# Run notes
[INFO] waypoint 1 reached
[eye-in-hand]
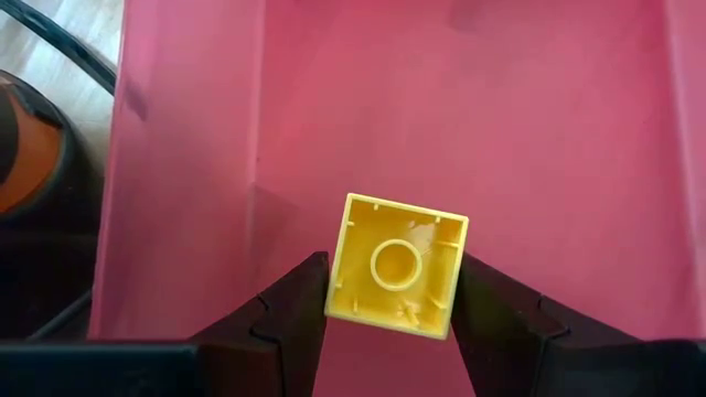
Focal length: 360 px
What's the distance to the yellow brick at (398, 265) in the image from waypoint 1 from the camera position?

95 millimetres

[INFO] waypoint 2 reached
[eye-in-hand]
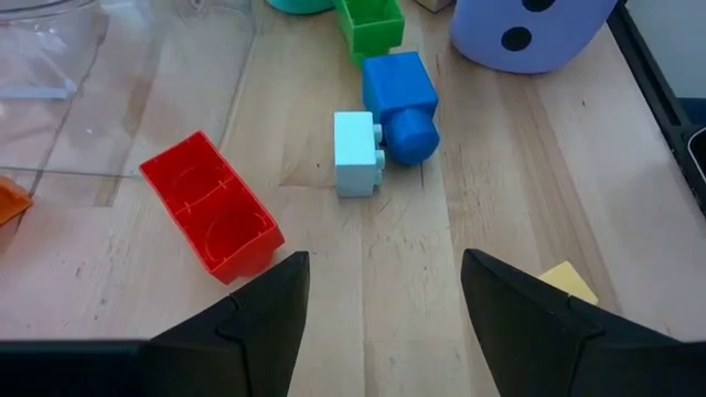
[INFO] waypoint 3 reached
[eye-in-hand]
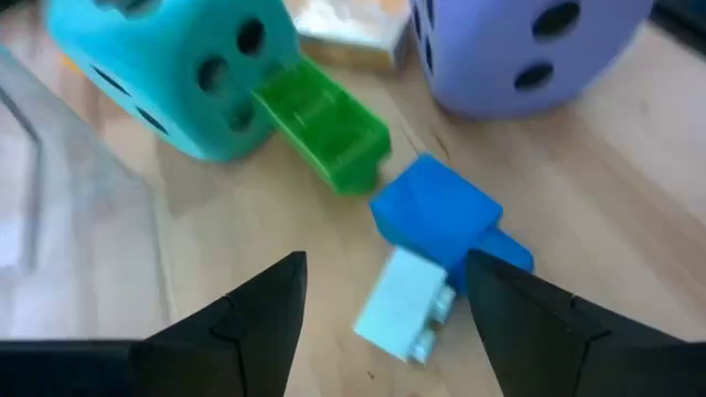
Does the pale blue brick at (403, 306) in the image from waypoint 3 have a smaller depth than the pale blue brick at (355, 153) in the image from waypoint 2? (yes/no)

yes

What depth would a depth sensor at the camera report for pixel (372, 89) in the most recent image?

198 millimetres

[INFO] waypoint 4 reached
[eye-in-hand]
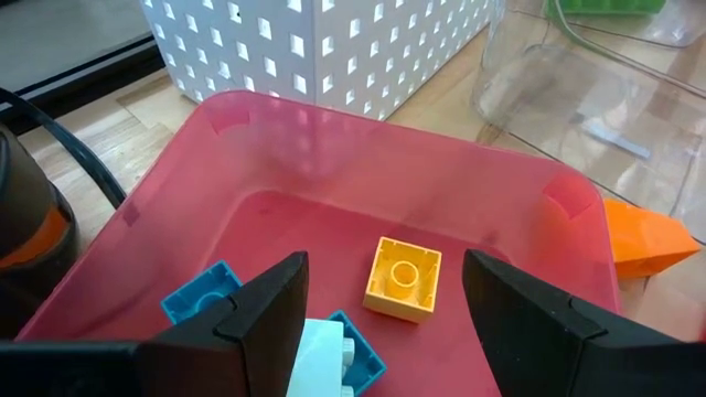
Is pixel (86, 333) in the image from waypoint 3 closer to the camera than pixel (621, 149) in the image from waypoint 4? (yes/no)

yes

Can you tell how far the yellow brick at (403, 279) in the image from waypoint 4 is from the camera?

173 millimetres

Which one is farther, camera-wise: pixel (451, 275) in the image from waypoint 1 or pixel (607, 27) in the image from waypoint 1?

pixel (607, 27) in the image from waypoint 1

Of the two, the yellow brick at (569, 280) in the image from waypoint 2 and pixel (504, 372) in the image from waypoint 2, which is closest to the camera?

pixel (504, 372) in the image from waypoint 2

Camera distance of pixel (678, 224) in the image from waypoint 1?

130 millimetres

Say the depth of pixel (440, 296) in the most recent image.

191 millimetres

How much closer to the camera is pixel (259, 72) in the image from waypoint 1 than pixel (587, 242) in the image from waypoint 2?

27 millimetres

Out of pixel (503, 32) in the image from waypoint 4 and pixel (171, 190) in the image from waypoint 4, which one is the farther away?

pixel (503, 32) in the image from waypoint 4

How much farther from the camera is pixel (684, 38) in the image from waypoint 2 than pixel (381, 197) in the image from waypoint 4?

44 millimetres

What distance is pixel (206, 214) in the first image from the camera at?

134 millimetres

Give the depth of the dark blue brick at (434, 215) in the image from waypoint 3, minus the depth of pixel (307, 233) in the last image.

-82 millimetres

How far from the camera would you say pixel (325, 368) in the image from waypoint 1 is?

137 millimetres

